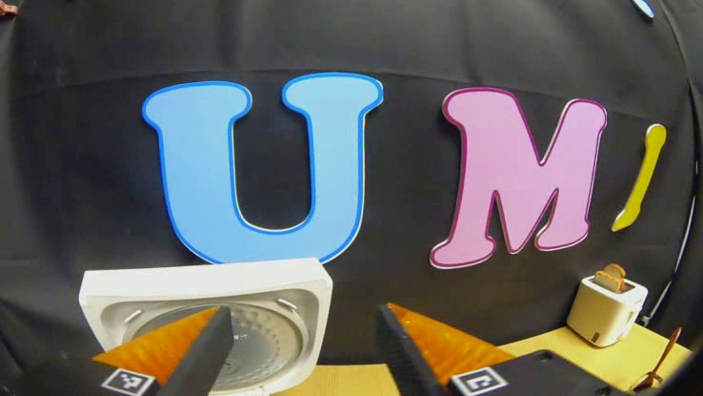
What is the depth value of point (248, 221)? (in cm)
39.8 cm
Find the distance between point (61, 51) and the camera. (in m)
0.282 m
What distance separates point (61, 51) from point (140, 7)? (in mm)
185 mm
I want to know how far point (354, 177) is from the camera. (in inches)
15.7 in
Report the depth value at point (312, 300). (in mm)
287 mm
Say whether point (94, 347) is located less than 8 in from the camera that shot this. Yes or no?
no
